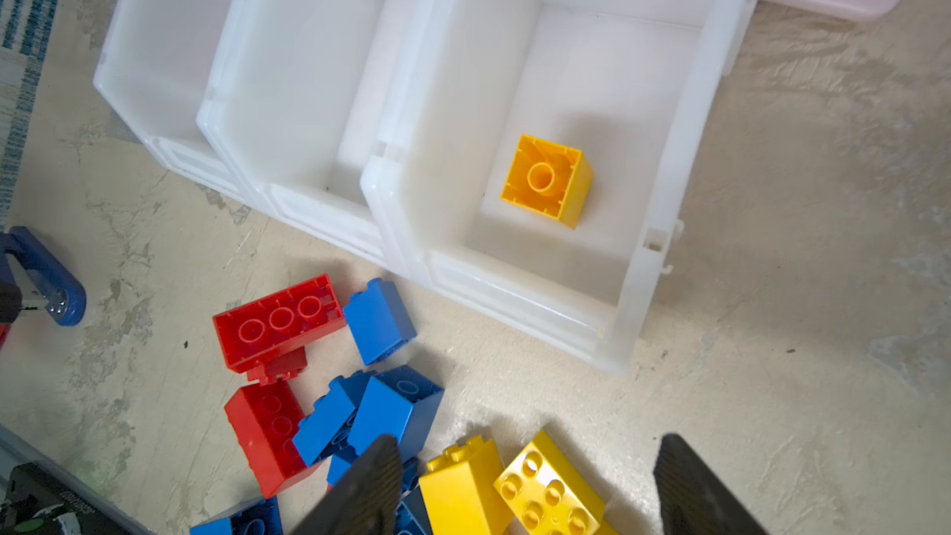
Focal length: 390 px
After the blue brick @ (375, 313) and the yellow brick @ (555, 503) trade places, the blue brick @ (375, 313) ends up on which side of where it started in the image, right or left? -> right
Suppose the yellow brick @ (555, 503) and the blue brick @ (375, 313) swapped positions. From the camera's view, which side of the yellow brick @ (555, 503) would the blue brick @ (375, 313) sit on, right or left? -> right
